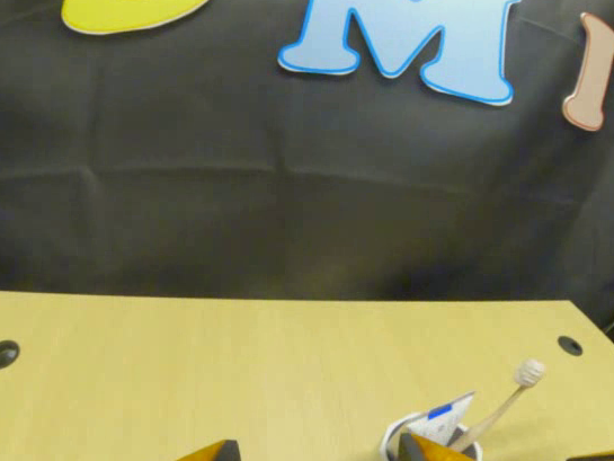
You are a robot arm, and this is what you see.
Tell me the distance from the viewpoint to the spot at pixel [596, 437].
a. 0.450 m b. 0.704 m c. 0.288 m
c
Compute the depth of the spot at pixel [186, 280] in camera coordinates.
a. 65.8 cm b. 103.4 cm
a
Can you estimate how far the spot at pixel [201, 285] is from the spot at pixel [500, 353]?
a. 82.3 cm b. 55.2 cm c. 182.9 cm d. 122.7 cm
b
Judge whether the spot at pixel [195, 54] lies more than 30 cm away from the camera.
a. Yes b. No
a
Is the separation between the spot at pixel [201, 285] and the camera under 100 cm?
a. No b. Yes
b
